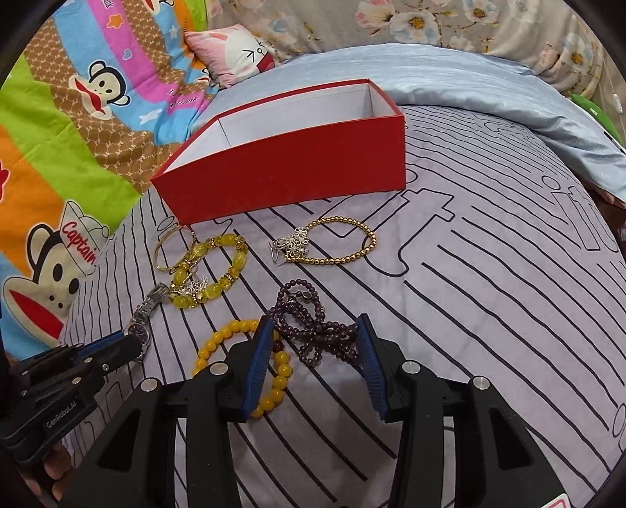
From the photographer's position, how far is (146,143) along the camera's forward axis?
394 millimetres

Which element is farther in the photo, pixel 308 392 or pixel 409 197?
pixel 409 197

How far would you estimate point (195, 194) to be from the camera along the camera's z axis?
0.201 meters

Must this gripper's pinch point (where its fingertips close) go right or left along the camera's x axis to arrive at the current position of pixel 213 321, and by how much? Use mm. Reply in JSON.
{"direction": "left", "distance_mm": 71}

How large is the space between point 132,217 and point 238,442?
351 millimetres

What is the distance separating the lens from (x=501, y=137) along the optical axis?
21.6 cm

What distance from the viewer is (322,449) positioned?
3.70 inches

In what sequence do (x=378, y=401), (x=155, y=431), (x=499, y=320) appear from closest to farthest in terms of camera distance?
1. (x=155, y=431)
2. (x=378, y=401)
3. (x=499, y=320)

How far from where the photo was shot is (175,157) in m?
0.220

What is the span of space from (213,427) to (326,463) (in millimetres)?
74

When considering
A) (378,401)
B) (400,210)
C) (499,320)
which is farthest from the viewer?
(400,210)

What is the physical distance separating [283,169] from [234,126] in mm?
216

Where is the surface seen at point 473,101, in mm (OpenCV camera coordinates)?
(260, -264, 263)

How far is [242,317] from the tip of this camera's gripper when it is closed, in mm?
53

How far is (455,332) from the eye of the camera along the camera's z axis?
0.370ft

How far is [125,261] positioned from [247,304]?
19.9cm

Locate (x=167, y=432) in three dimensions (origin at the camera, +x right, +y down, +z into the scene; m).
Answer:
(-0.048, 0.056, 0.054)

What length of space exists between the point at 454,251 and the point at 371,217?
0.220ft

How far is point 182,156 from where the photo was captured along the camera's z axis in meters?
0.229

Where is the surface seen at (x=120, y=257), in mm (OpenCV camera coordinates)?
(-248, -7, 238)

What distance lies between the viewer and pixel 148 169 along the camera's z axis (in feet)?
1.356

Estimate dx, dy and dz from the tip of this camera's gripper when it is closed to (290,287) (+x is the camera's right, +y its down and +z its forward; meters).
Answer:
(-0.016, -0.021, 0.027)

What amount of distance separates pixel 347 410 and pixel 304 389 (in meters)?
0.026

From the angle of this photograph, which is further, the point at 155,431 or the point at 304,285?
the point at 304,285

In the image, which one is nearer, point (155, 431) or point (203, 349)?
point (155, 431)

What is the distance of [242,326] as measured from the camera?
0.470 feet

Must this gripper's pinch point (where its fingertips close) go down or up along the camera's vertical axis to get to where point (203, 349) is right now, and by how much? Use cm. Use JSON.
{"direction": "down", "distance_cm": 1.9}
